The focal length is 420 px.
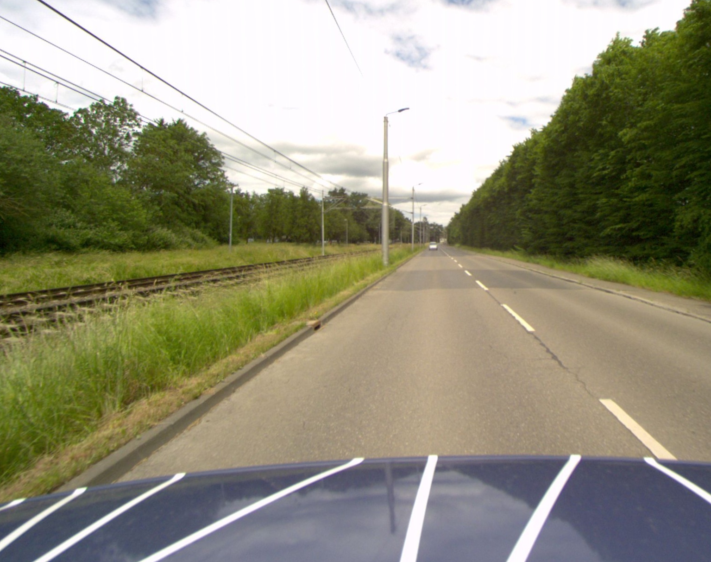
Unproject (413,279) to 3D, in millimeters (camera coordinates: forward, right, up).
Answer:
(18257, 2680, 71)

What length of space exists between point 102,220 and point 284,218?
45.9 meters

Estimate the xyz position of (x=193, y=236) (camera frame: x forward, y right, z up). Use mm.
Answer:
(48250, -16366, 4899)

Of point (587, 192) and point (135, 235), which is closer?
point (587, 192)

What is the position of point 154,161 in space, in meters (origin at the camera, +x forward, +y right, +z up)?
(42.48, -17.97, 11.15)

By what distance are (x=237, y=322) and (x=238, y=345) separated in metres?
0.62

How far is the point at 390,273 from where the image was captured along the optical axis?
21064mm

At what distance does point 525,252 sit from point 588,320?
106 feet

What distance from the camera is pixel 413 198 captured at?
53.5m

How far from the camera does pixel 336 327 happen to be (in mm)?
8832

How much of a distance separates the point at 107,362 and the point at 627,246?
77.2 ft

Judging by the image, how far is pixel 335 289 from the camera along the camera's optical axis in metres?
12.2

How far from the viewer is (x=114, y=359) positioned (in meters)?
4.84

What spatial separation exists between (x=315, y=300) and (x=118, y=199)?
104ft

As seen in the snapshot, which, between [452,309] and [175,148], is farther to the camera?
[175,148]

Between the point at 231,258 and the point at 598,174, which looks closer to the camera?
the point at 598,174

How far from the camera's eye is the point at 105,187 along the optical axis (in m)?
34.8

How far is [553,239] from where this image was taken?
29.5 meters

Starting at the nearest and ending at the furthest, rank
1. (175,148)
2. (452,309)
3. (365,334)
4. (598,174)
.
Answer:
(365,334) → (452,309) → (598,174) → (175,148)

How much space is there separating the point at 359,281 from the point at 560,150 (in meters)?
18.7

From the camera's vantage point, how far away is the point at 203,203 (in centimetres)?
5569

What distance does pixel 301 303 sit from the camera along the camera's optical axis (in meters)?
9.20

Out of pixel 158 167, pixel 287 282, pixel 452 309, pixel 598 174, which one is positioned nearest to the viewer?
pixel 287 282
